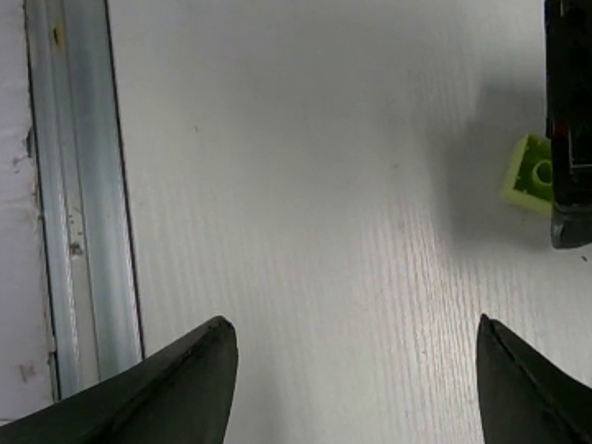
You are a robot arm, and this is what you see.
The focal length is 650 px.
Prompt: Does the camera see the spot at pixel (574, 112) from a shorter distance than the spot at pixel (415, 94)? True or false?
Response: True

Prompt: What is the depth value of the spot at pixel (428, 356)? Round it.
Response: 31 centimeters

Prompt: For this image, is the camera closer to the spot at pixel (528, 259) or not, when compared with the spot at pixel (212, 403)? True or false?
Response: False

Prompt: Depth of the spot at pixel (92, 364) from the viewer? Round it.
Response: 31 centimeters

Prompt: Is the spot at pixel (518, 237) more than 10 centimeters from where the picture was taken? True or false?
Response: True

